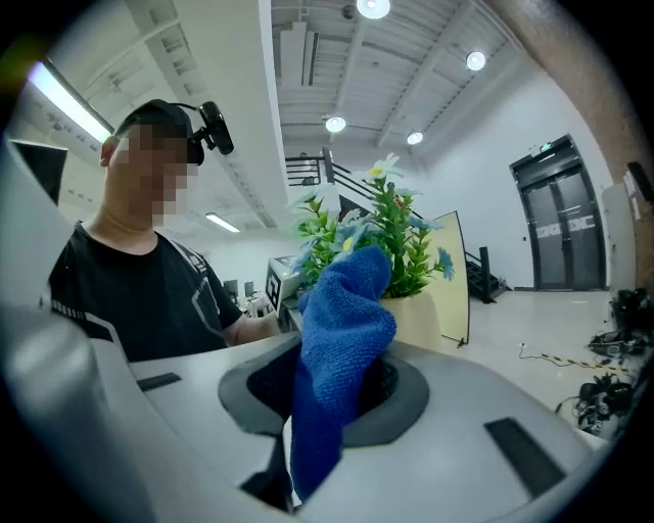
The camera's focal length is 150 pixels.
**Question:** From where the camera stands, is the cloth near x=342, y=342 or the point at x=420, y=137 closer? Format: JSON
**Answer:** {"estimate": "cloth near x=342, y=342"}

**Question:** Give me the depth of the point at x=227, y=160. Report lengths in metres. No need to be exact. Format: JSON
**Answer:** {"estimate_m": 1.7}

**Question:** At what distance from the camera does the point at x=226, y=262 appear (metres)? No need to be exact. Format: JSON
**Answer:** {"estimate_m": 4.1}

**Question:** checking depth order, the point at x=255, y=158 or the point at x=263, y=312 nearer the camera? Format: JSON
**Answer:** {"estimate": "point at x=255, y=158"}

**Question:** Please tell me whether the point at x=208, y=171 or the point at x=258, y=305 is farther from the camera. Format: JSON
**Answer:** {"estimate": "point at x=258, y=305"}

